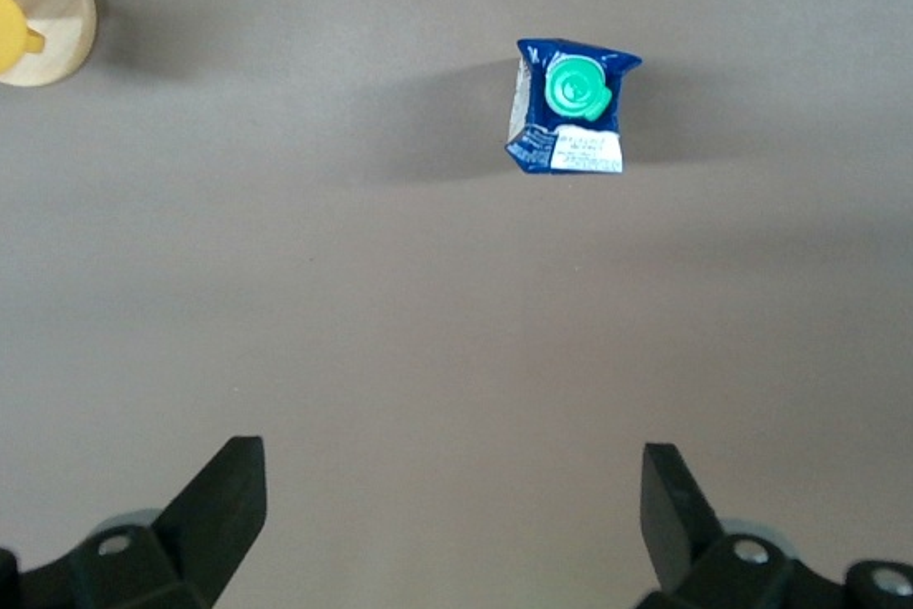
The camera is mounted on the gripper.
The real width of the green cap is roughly 1.3 inches.
